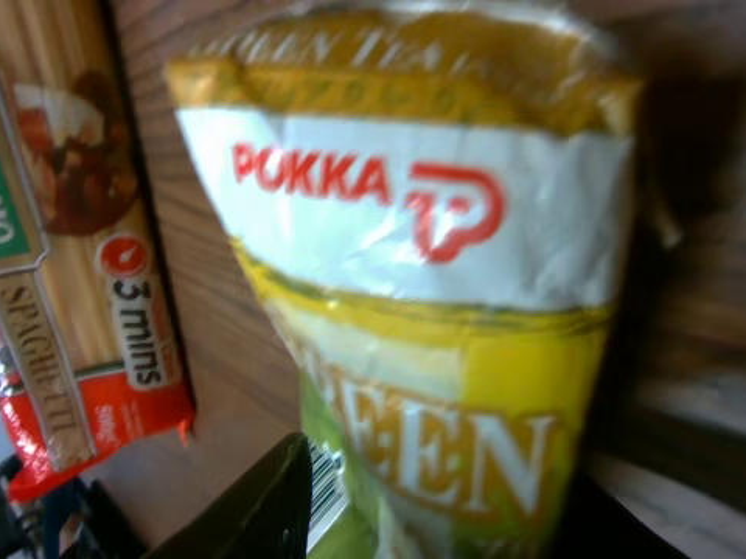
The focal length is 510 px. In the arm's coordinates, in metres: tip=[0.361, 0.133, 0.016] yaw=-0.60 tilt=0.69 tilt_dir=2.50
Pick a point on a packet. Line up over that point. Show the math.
Packet: at (34, 199)
Spot straight below the gripper: (488, 398)
Error right in the image ≈ -0.165 m
Error up in the image ≈ 0.027 m
Image right, in the arm's axes = (cos(yaw), sin(yaw)) = (cos(-0.60), sin(-0.60)) = (0.825, -0.565)
Image up, in the arm's axes = (-sin(yaw), cos(yaw)) = (0.565, 0.825)
Move = error right × image right + error up × image up = -0.165 × (0.825, -0.565) + 0.027 × (0.565, 0.825) = (-0.121, 0.116) m
Target = tip + move = (0.361, 0.133) + (-0.121, 0.116) = (0.240, 0.249) m
Length of the move = √((-0.121)² + 0.116²) = 0.168 m
Lined up before moving (within 0.02 m)? 0.168 ≥ 0.02, so no
